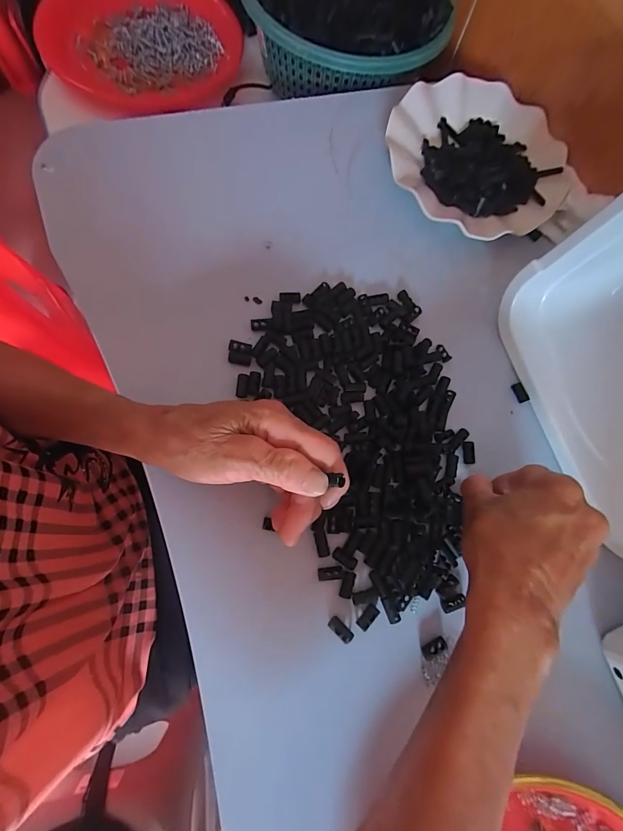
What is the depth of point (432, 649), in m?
0.266
